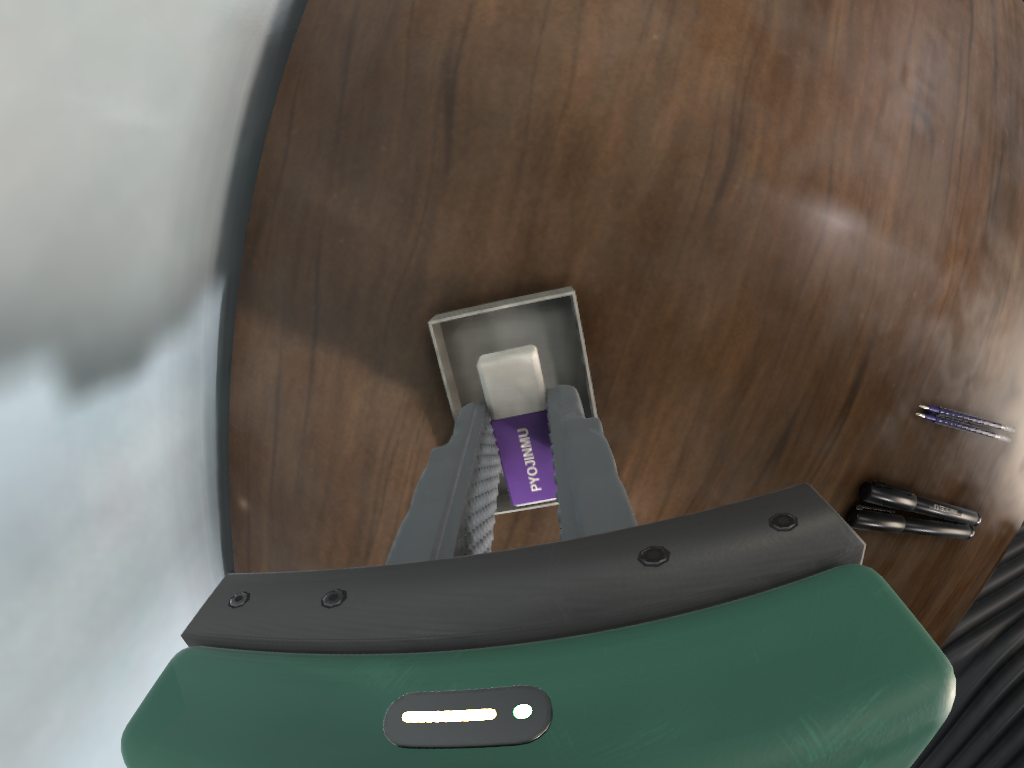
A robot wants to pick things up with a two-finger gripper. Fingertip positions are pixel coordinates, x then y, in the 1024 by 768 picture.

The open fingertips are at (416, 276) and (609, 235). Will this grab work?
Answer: No

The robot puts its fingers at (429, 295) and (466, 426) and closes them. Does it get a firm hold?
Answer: Yes

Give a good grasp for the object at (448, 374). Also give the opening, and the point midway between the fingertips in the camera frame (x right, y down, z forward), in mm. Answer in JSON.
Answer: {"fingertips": [[423, 376], [608, 338]], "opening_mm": 81, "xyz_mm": [1, -11, 204]}

